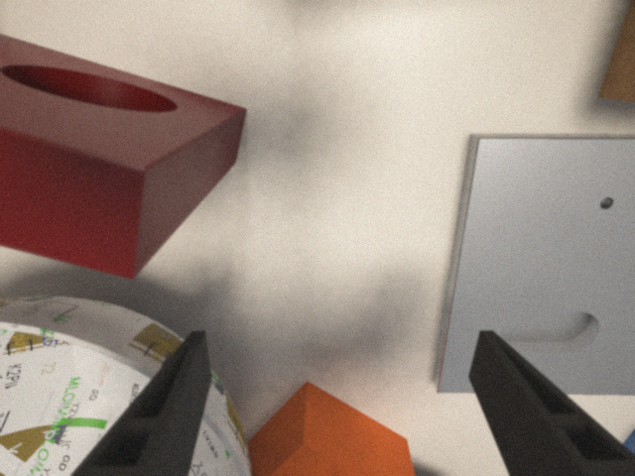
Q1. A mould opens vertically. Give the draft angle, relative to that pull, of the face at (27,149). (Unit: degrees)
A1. 90 deg

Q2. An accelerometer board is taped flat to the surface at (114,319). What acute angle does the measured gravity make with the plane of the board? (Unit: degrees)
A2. 21 deg

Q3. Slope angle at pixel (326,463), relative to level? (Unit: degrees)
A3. 1 deg

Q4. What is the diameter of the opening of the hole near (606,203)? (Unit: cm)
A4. 0.5 centimeters

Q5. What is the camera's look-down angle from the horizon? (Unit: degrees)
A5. 66 deg

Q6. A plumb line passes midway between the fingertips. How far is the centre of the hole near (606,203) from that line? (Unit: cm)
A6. 10.0 centimeters

